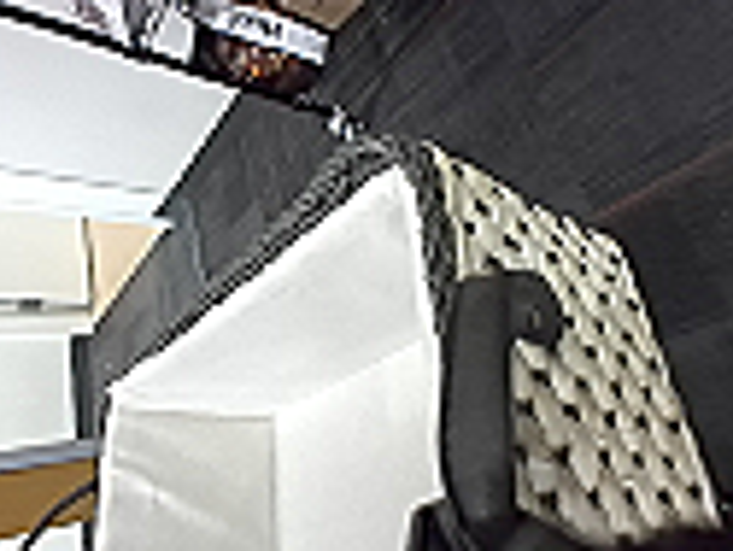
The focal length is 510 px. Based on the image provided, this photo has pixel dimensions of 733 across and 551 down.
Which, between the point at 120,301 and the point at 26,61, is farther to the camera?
the point at 120,301

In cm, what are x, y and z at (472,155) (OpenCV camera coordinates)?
(22.7, -25.8, 109.4)

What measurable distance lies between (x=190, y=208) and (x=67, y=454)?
110.5cm

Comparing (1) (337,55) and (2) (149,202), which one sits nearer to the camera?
(1) (337,55)

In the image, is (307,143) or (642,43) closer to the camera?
(642,43)

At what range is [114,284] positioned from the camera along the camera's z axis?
3031 millimetres

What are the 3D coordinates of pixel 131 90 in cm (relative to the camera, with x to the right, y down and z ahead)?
(-73.4, -58.0, 163.4)

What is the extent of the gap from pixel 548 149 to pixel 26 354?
3.218 metres

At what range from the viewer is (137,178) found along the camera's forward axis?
2.012m

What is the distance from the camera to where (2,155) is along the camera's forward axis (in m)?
1.728

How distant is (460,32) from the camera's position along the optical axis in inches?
44.79

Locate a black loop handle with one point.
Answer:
(489, 389)

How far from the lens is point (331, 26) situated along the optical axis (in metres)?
1.122

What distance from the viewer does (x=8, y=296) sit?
3.001 metres

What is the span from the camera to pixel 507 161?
102.8 centimetres

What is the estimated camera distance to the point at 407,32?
126.6 cm

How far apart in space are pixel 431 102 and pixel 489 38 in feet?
0.622

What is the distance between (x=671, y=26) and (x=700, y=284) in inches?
16.37
